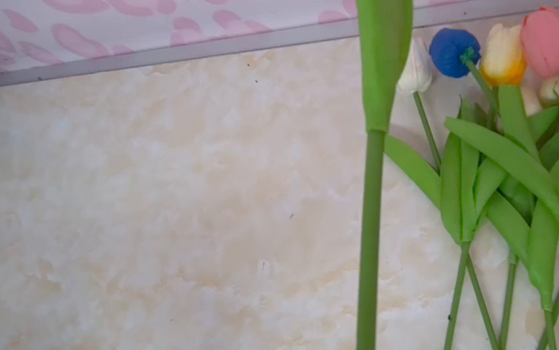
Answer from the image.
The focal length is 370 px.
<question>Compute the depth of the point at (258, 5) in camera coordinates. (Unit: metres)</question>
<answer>The camera is 0.415m from the point at (258, 5).</answer>
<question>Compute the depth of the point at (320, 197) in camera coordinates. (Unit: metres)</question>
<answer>The camera is 0.331m from the point at (320, 197).</answer>
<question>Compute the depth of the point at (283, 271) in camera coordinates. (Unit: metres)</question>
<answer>The camera is 0.325m from the point at (283, 271).</answer>
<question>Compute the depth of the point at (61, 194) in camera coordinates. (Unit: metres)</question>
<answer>The camera is 0.485m from the point at (61, 194).</answer>
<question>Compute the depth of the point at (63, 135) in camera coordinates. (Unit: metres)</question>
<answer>The camera is 0.517m from the point at (63, 135).</answer>
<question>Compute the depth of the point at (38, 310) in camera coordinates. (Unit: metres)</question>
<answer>The camera is 0.444m from the point at (38, 310).</answer>
